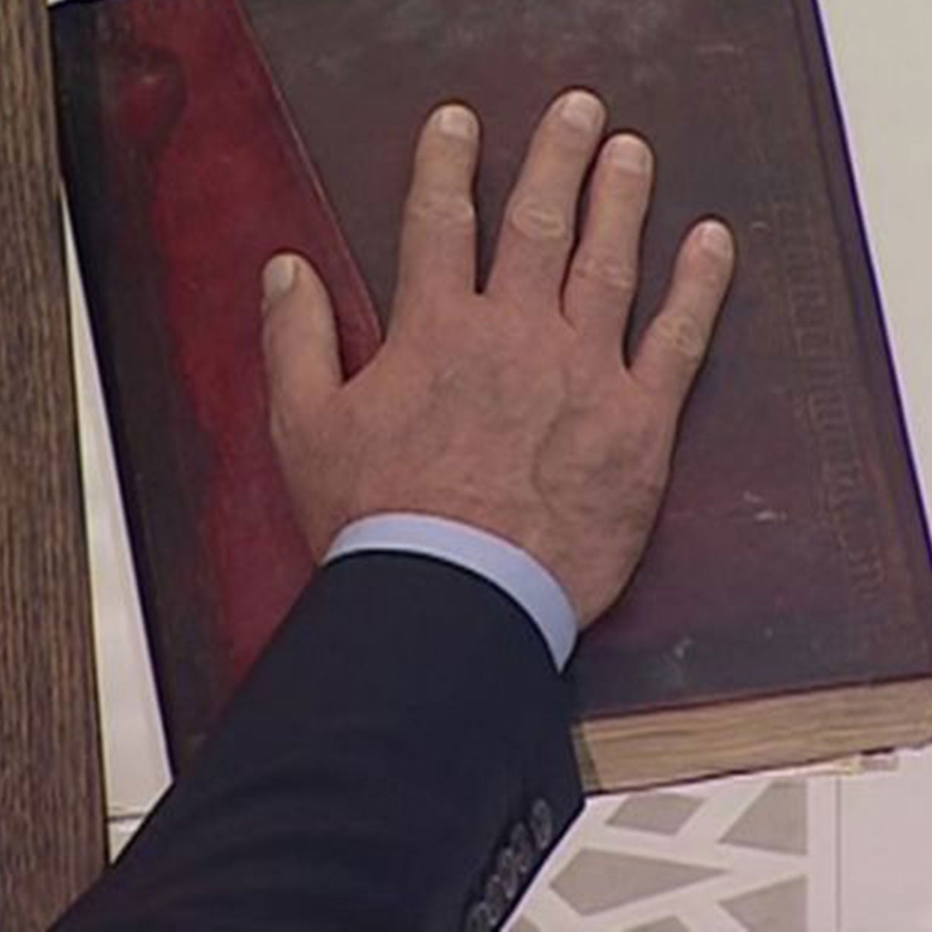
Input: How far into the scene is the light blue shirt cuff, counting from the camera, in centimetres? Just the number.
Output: 114.8
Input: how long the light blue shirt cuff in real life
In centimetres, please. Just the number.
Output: 8.2
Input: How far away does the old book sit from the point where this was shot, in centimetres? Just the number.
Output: 122.8
